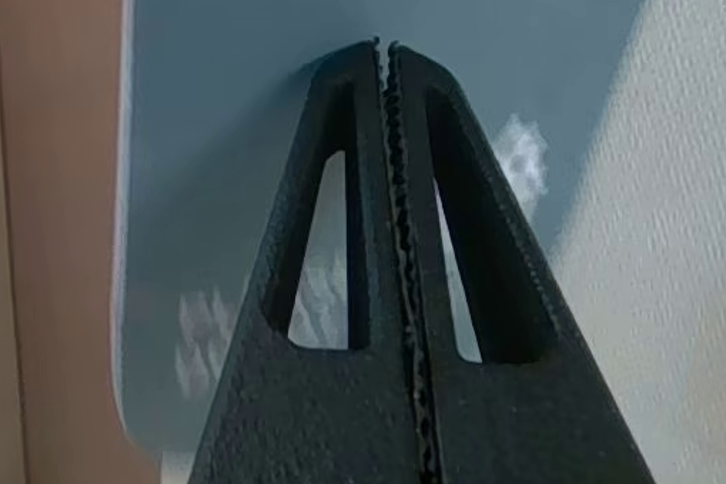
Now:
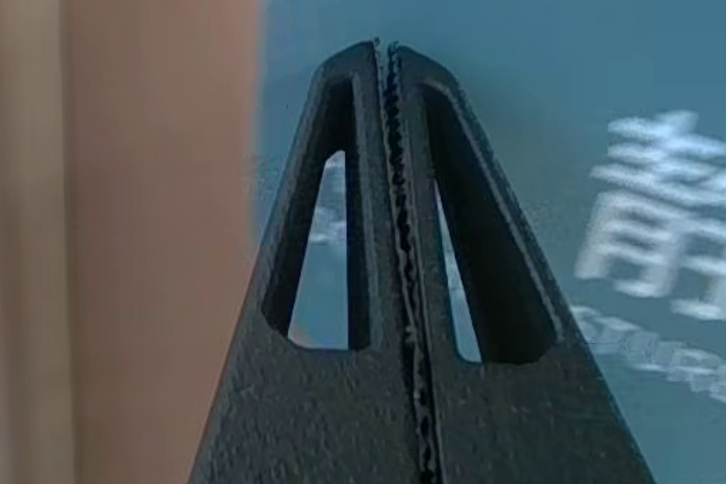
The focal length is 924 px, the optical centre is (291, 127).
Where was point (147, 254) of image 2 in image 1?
[69, 182]
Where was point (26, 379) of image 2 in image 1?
out of view
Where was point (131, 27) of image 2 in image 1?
out of view
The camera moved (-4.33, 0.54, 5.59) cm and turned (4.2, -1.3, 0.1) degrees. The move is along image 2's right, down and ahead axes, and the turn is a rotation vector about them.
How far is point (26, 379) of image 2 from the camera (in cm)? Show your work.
In image 1: out of view, so can't triangulate
Depth by eye ≈ 56.1 cm
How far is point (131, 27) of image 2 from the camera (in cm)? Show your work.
In image 1: out of view, so can't triangulate
Depth by eye ≈ 45.0 cm
